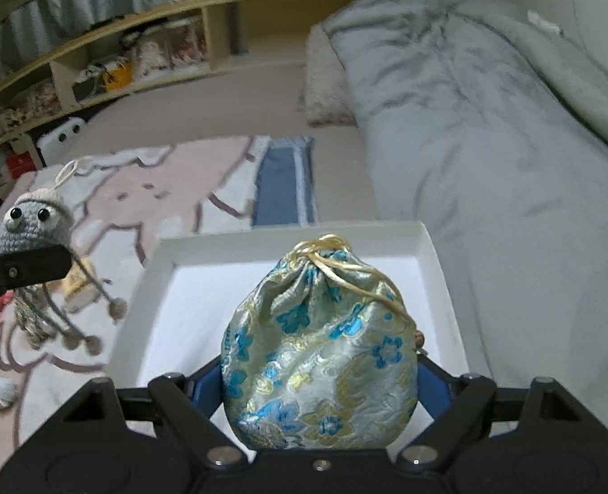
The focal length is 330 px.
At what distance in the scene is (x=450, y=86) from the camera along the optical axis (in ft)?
1.671

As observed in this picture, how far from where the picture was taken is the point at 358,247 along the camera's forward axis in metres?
0.387

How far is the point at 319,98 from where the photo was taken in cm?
73.3

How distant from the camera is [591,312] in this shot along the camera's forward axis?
169 millimetres

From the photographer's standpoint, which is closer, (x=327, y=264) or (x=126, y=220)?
(x=327, y=264)

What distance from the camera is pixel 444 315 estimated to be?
0.293 metres

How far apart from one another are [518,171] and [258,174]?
39.4 centimetres

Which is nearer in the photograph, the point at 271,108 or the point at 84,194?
the point at 84,194

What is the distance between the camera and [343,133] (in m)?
0.715

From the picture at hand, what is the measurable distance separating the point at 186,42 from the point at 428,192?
114.0cm

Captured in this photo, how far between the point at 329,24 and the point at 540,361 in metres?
0.810

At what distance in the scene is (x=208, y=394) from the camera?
9.8 centimetres

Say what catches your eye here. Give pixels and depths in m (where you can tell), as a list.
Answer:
- pillow (322, 78): 0.738 m
- rumpled grey duvet (520, 145): 0.326 m
- doll (33, 226)
- cartoon-print blanket (161, 181): 0.580 m
- white box (174, 260): 0.408 m

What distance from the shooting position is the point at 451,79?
516mm

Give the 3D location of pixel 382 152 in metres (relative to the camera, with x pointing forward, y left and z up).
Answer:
(0.484, -0.117, 0.144)

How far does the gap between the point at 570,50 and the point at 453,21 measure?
11.36 inches

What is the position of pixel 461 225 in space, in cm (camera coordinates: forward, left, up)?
(32.5, -16.4, 2.6)

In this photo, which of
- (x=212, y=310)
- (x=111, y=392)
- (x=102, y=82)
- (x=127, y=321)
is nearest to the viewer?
(x=111, y=392)
